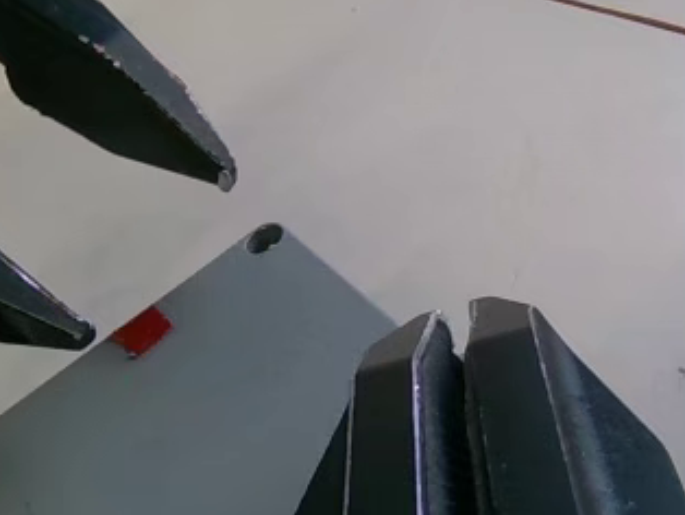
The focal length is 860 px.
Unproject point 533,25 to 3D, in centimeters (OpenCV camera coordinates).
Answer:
(6.5, -7.8, 29.0)

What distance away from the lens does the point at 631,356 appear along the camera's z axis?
0.572 ft

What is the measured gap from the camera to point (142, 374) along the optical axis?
0.156m

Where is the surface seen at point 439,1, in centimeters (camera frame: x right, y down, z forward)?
(3.7, -9.7, 32.9)

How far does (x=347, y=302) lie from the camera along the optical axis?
0.496 feet

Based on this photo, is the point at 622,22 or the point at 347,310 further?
the point at 622,22

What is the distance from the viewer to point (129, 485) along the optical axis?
0.137 metres

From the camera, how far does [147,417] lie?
0.147 meters

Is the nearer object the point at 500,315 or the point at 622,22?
the point at 500,315

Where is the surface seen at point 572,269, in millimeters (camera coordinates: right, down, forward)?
(54, 3, 197)

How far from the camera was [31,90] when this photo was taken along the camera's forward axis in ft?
0.624

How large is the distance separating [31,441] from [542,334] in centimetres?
10.6

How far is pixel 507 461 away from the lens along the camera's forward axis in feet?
0.218

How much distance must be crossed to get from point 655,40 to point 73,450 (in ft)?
0.687

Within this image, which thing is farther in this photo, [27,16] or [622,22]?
[622,22]

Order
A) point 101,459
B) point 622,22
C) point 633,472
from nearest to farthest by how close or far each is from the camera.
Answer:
point 633,472 → point 101,459 → point 622,22

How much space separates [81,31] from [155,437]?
8.2cm

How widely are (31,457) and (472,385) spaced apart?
101mm

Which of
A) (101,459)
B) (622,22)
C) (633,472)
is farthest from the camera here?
(622,22)

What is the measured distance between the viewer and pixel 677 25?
267 millimetres

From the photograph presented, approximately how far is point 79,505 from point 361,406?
78 mm

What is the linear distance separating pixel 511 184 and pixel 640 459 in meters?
0.165

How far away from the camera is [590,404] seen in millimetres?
72
